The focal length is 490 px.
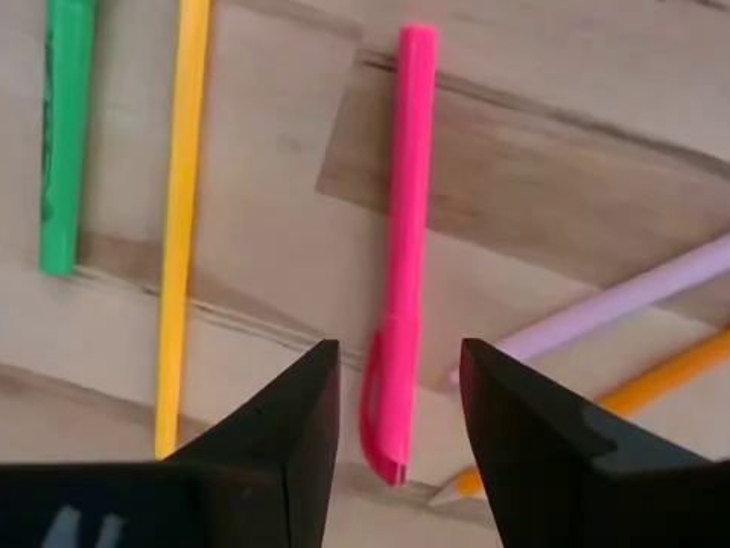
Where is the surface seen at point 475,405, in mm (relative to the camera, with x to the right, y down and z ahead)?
(21, 25, 95)

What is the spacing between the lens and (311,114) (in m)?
0.131

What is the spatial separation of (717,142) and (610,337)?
0.062m

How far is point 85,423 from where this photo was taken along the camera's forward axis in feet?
0.547

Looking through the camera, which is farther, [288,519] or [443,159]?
[443,159]

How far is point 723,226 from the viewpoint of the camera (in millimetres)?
141

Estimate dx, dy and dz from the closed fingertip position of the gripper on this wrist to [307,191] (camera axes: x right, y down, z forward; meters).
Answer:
(-0.025, -0.042, 0.029)

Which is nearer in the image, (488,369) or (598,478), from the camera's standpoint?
(598,478)

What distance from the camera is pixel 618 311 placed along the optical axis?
14.8cm

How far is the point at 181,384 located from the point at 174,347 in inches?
0.63

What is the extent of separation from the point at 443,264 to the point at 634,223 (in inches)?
2.18

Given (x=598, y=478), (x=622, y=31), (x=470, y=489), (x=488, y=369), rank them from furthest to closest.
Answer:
1. (x=470, y=489)
2. (x=622, y=31)
3. (x=488, y=369)
4. (x=598, y=478)

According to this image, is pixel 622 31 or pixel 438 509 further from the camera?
pixel 438 509

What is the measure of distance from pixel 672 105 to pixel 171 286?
0.146 m

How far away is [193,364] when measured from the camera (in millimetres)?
158

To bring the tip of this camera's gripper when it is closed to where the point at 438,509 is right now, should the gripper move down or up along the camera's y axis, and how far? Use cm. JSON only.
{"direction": "down", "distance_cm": 6.7}

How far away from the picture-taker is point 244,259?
5.72 inches

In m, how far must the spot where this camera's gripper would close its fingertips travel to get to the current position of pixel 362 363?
0.050

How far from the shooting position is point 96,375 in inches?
6.29

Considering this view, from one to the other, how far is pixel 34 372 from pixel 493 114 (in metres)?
0.163

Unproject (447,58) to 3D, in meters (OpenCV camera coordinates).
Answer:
(0.021, -0.055, 0.126)

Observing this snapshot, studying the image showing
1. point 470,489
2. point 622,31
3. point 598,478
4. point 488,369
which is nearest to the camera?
point 598,478

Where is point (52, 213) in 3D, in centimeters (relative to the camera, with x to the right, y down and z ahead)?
(-8.5, -1.6, 13.2)

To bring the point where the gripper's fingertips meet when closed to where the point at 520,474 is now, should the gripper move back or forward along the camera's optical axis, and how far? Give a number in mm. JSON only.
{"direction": "back", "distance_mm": 33}

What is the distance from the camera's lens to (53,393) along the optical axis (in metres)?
0.162

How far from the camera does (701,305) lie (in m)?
0.150

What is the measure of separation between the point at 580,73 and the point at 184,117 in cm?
10.2
